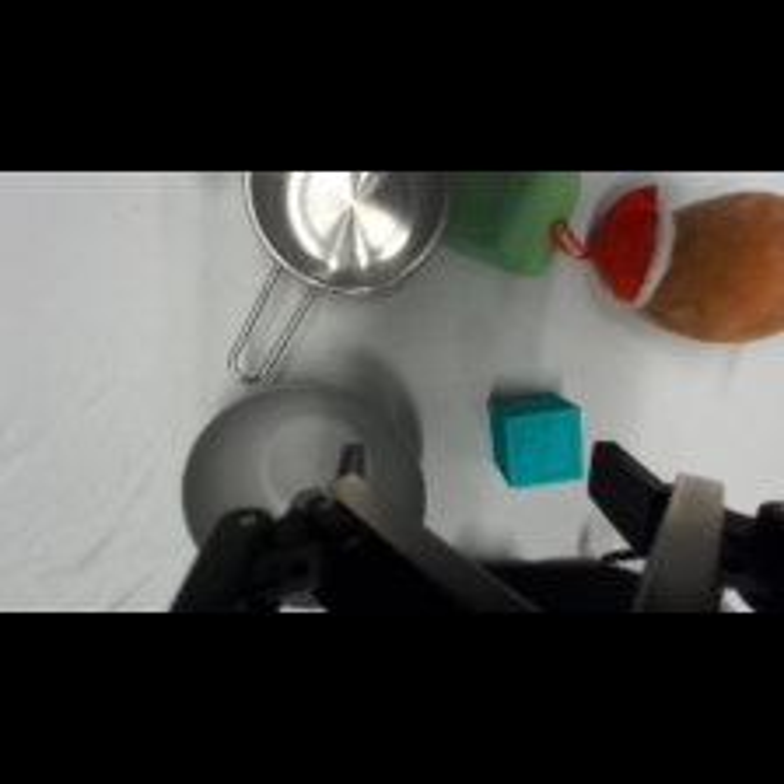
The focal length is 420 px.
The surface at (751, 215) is 8.3 cm above the work surface.
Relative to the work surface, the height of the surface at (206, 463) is 4.2 cm.
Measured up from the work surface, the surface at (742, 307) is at 7.6 cm.
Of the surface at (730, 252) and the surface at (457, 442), the surface at (457, 442) is lower.
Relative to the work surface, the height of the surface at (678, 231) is 5.4 cm.
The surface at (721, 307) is 7.0 cm above the work surface.
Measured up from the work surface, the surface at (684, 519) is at 25.8 cm.
